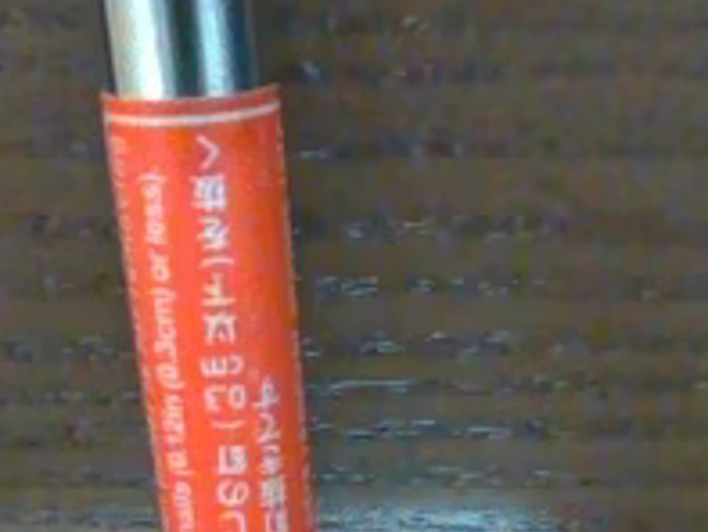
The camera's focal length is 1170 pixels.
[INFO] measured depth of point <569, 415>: 8 centimeters
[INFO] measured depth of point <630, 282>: 8 centimeters
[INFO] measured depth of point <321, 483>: 8 centimeters
